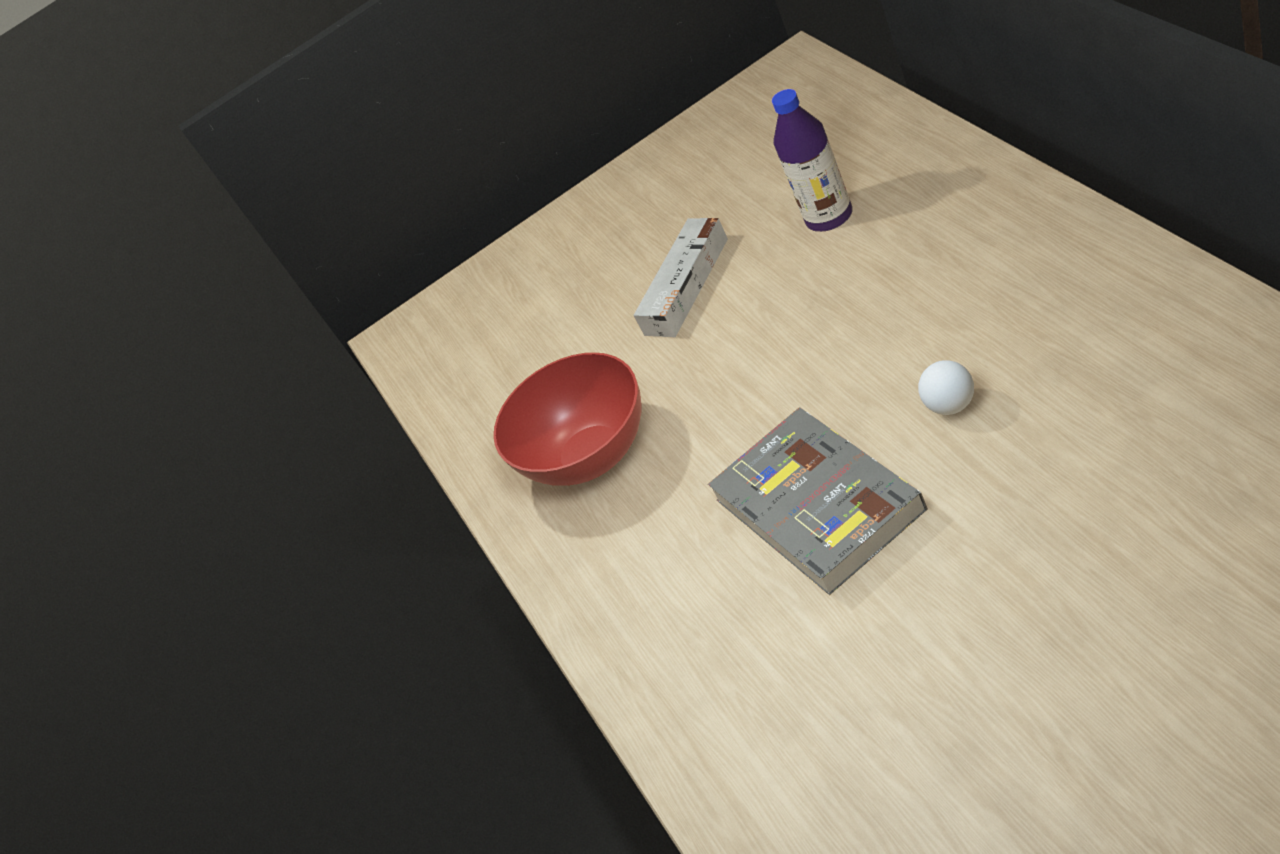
depth to the book seen at column 817, row 499	1.42 meters
depth to the bowl seen at column 570, row 419	1.68 meters
distance between the bottle seen at column 809, row 165 and the ball seen at column 946, row 387	0.38 meters
distance from camera to the spot at column 937, row 378	1.43 meters
the bottle seen at column 809, row 165 distance from viewpoint	1.67 meters
depth to the ball seen at column 946, row 387	1.43 meters
sensor-to-spot at column 776, row 542 distance	1.42 meters
